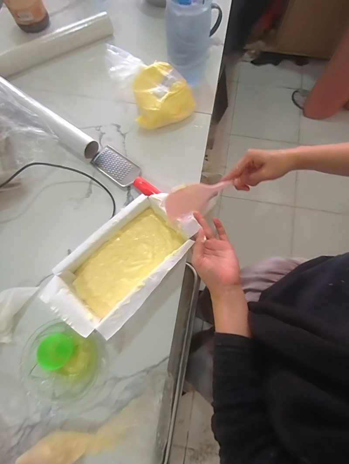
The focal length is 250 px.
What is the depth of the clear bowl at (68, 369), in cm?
40.6
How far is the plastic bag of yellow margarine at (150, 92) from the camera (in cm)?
52.4
